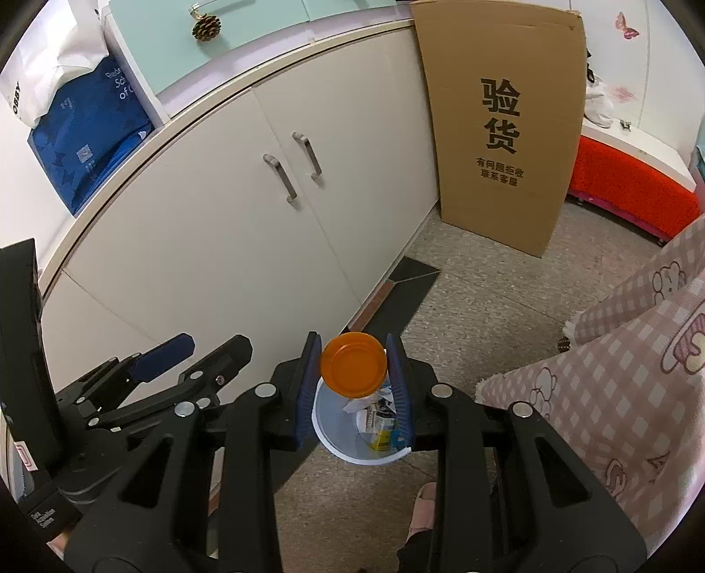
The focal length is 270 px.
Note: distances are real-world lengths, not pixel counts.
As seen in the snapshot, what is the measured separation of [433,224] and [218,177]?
870mm

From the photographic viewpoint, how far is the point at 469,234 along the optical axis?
0.973 meters

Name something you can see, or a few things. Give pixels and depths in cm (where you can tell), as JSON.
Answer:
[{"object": "pink checked cloth", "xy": [617, 375]}, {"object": "orange round lid", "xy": [353, 369], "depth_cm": 11.0}, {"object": "bin", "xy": [326, 436], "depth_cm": 47.6}]

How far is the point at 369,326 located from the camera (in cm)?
87.5

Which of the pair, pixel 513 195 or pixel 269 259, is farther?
pixel 513 195

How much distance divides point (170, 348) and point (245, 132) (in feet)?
1.084

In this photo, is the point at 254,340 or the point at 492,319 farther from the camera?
the point at 492,319

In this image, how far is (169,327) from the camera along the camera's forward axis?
0.363 m

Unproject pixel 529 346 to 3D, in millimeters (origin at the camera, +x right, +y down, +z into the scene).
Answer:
(529, 226, 673)

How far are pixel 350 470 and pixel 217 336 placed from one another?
0.527 metres

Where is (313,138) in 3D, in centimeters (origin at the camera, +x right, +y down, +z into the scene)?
(-7.6, -24.5, 45.7)

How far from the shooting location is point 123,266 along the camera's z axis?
27.1cm

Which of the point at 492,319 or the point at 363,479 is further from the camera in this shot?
the point at 492,319

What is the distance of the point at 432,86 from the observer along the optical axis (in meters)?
0.607

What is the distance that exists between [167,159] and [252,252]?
0.222 m

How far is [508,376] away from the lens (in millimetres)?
341

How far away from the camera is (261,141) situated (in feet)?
1.240

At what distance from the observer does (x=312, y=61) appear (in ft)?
1.224
